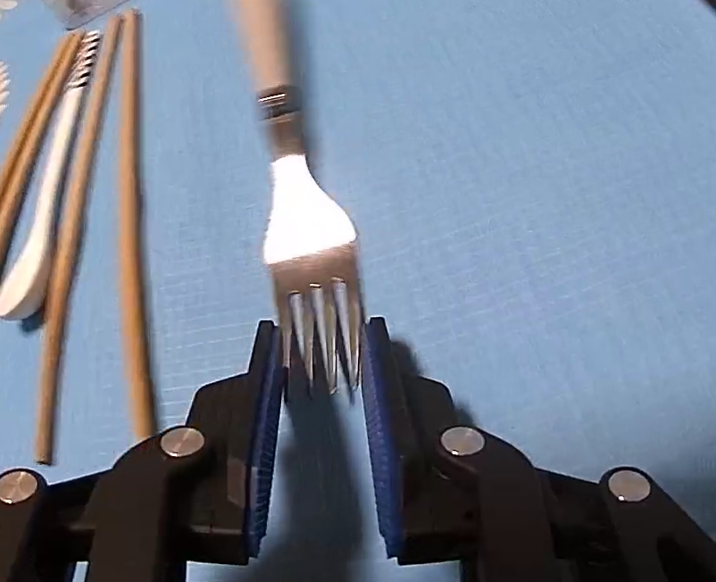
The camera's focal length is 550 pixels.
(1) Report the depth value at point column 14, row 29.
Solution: It's 314 millimeters away.
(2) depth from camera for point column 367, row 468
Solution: The depth is 120 millimeters.
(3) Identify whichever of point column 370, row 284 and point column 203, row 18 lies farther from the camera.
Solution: Point column 203, row 18 is further.
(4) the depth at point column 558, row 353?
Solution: The camera is 119 millimeters from point column 558, row 353.
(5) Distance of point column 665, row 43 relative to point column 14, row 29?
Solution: Best guess: 412 millimeters.
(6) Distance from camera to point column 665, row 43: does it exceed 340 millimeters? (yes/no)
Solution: No.
